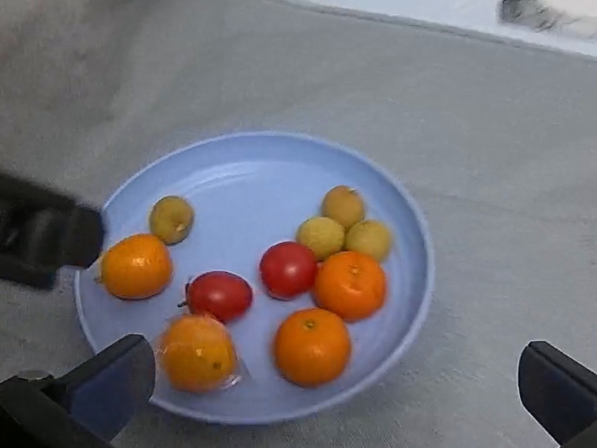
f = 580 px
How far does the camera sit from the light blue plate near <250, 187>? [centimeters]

~35.6 cm

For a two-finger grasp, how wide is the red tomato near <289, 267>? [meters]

~0.031 m

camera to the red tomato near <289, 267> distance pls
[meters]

~0.295 m

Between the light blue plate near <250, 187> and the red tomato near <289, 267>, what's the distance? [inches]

~3.1 in

